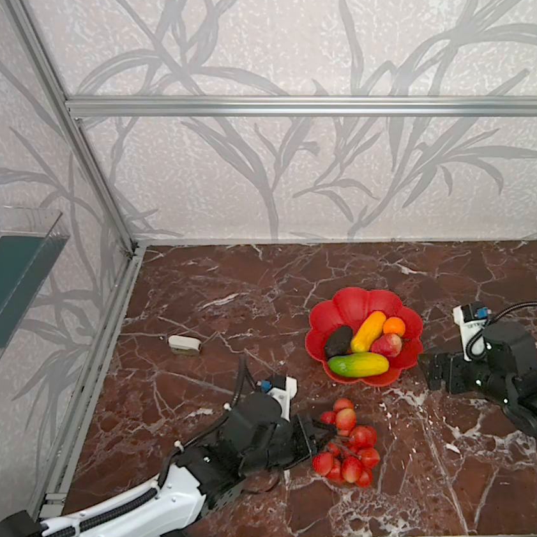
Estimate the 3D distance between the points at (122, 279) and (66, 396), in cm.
32.8
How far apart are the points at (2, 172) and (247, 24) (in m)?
0.505
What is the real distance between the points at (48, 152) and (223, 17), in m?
0.442
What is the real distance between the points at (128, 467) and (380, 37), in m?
0.932
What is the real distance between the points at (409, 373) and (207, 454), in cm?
48.9
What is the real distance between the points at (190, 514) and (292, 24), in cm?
81.9
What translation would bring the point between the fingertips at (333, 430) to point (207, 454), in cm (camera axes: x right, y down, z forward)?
-17.3, -2.1, -17.3
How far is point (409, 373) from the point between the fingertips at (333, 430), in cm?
25.1
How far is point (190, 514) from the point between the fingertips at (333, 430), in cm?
29.8
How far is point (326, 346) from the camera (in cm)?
98.3
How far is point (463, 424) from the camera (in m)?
0.928
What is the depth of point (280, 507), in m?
0.828
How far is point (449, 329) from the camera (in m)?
1.076
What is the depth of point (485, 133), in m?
1.051
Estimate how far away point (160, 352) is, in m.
1.035
